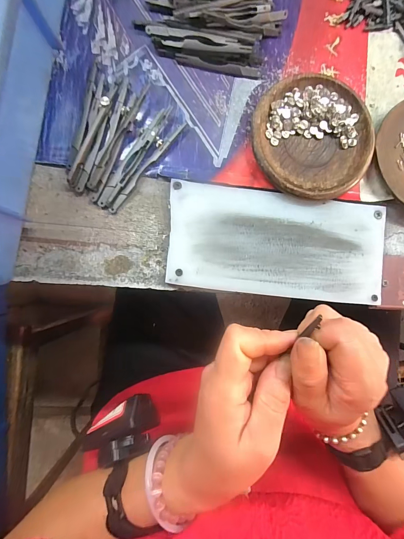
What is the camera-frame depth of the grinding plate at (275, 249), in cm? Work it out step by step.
Edges: (169, 231), (383, 256)
Physical size across the line of sight ≈ 19.5 cm
Apparent size = √((383 − 169)² + (256 − 231)²) = 215 px
Focal length ≈ 290 px
Distance from the camera = focal length × physical size / apparent size = 290 × 19.5 / 215 = 26.3 cm
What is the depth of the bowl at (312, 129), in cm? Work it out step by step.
Edges: (314, 73), (315, 200)
Physical size across the line of sight ≈ 11.7 cm
Apparent size = √((315 − 314)² + (200 − 73)²) = 127 px
Distance from the camera = focal length × physical size / apparent size = 290 × 11.7 / 127 = 26.7 cm
